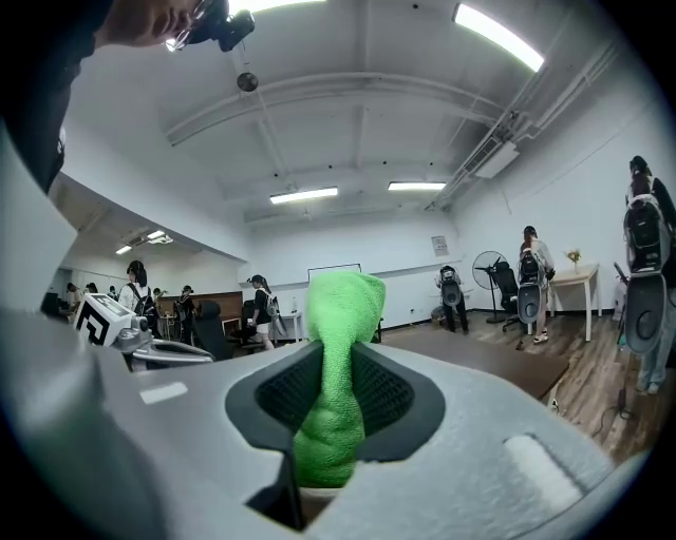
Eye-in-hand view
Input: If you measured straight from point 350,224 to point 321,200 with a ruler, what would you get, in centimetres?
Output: Best guess: 90.7 cm.
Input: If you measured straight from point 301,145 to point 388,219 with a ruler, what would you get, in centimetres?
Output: Best guess: 269.1 cm.
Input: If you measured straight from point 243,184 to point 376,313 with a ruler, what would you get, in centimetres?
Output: Best guess: 364.3 cm.
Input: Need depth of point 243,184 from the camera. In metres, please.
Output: Its depth is about 2.736 m.
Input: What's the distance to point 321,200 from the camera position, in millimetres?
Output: 3593 mm from the camera.
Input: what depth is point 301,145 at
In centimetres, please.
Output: Roughly 219.0 cm.
